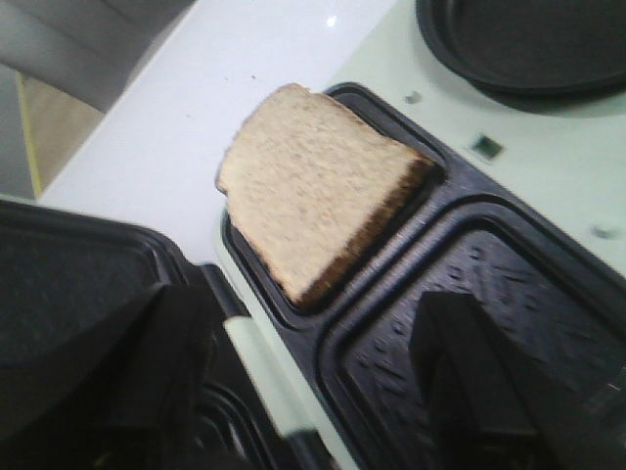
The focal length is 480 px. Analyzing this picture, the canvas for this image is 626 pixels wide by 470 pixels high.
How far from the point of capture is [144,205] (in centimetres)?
49.9

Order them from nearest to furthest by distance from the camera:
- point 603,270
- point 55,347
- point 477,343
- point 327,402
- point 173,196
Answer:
point 477,343 < point 603,270 < point 55,347 < point 327,402 < point 173,196

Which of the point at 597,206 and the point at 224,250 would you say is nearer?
the point at 597,206

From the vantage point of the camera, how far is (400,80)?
0.287 meters

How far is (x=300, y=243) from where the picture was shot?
0.277 m

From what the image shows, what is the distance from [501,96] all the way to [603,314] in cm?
11.5

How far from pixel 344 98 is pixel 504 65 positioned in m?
0.098

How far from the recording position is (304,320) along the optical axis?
0.270 meters

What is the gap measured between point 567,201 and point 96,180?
1.709 feet

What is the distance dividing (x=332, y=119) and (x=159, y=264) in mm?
134

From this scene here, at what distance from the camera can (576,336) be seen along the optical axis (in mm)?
195

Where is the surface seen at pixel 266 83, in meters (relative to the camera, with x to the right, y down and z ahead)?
(-0.045, -0.122, 0.452)

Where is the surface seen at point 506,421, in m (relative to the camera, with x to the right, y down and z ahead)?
(0.028, 0.031, 0.072)

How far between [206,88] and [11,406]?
1.565 ft

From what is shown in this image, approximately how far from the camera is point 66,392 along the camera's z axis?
7.0 centimetres

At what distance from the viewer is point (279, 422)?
0.236 m

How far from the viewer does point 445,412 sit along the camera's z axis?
0.287 ft

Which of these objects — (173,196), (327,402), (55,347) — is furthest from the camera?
(173,196)

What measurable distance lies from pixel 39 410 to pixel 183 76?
0.527 meters

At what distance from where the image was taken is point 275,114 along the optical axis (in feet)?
1.071

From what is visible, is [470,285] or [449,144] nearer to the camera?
[470,285]

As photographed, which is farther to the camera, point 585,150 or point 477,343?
point 585,150

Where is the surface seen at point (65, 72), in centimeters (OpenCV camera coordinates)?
(-58.5, -32.9, 113.8)
